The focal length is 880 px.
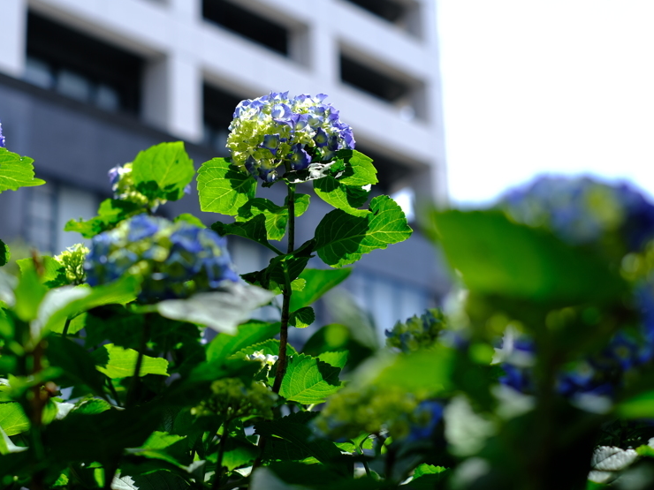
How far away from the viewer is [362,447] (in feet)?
4.75

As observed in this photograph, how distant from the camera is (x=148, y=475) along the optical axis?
1297 millimetres

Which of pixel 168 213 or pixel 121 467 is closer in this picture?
pixel 121 467

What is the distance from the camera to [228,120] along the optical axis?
23605 millimetres

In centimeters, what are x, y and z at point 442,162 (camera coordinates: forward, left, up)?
(2687, -351, 253)

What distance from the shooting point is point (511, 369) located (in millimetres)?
780

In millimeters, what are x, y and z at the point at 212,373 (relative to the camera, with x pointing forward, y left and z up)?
(980, 127, -144)

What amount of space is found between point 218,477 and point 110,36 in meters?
21.2

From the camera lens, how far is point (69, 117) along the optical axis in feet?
56.8

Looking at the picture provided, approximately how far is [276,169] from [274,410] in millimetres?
547

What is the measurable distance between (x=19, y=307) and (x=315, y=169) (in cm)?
84

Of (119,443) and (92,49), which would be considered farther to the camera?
(92,49)

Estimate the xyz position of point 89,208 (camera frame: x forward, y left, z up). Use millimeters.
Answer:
(17273, 4667, 713)

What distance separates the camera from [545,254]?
62 centimetres

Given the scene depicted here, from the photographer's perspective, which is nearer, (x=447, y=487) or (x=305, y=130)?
(x=447, y=487)

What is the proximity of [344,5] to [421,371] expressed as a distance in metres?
26.8

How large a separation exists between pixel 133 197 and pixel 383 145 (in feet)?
79.8

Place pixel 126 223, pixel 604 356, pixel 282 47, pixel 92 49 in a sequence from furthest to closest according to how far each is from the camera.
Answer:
pixel 282 47, pixel 92 49, pixel 126 223, pixel 604 356

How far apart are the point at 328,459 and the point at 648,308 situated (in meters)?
0.59

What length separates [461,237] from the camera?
634 mm

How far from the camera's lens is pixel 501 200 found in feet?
2.27

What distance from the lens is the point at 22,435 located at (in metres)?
1.27

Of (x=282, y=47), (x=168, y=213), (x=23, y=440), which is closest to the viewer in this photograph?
(x=23, y=440)
